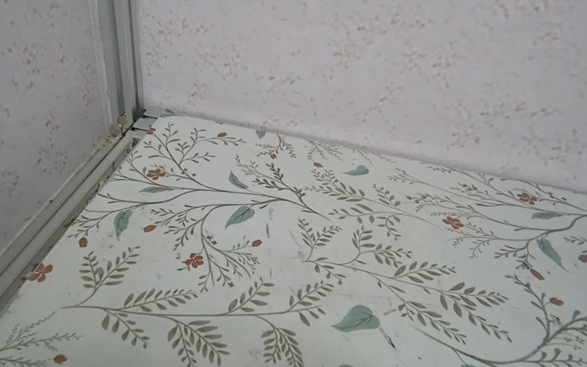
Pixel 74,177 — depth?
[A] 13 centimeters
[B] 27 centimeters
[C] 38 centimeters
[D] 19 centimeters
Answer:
C
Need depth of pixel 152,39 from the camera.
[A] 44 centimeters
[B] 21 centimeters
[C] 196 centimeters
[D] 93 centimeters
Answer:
A
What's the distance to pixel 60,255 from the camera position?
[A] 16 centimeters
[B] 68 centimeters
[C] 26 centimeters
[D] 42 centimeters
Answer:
C
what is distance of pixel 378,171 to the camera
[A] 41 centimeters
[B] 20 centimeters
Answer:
A
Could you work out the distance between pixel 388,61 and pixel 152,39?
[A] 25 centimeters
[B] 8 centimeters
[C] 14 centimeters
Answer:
A
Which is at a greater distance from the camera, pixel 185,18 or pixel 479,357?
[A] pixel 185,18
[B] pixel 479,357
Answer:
A
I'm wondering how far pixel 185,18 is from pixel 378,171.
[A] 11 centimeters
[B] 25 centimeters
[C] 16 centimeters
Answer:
B
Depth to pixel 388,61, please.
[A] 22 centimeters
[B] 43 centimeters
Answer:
B
